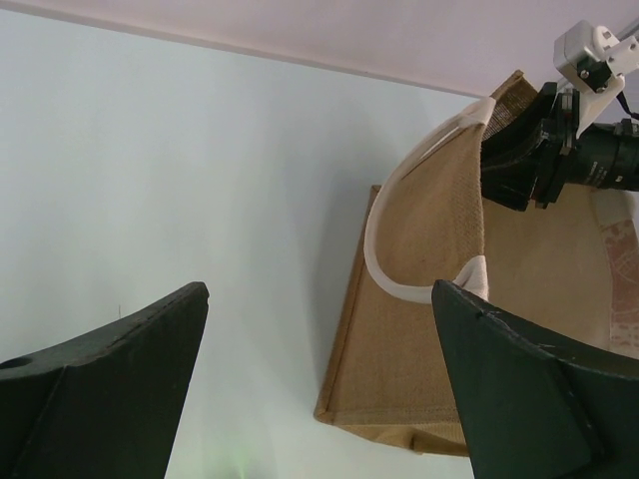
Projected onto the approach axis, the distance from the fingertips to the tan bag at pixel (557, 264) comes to 0.179 m.
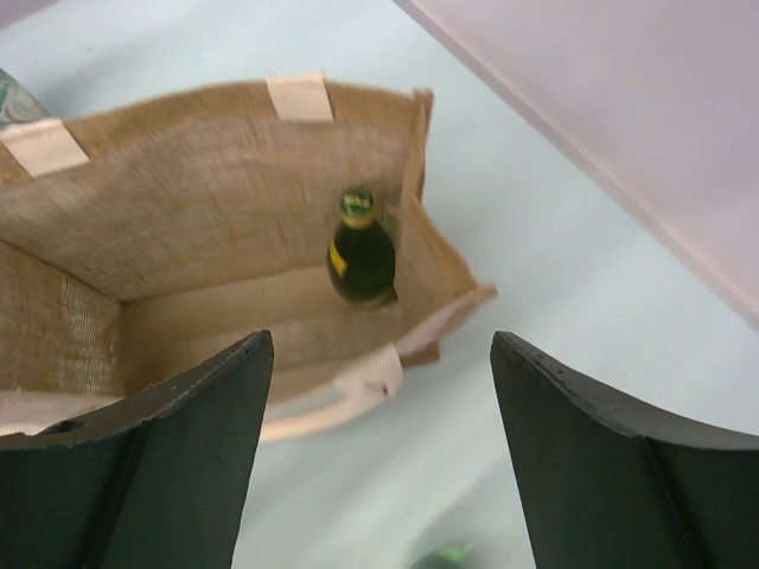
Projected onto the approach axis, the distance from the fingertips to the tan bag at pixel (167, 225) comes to 0.223 m.
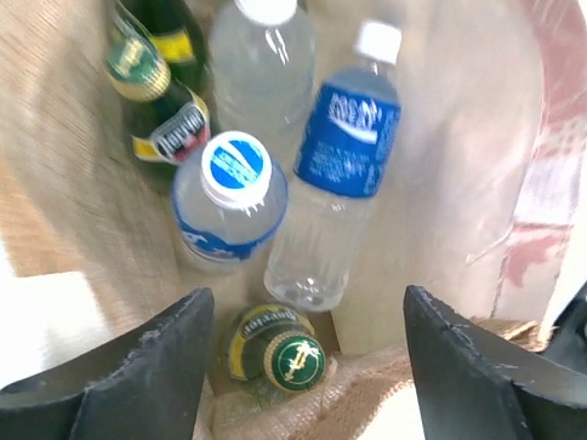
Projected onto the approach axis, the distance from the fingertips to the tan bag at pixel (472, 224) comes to 0.076 m.
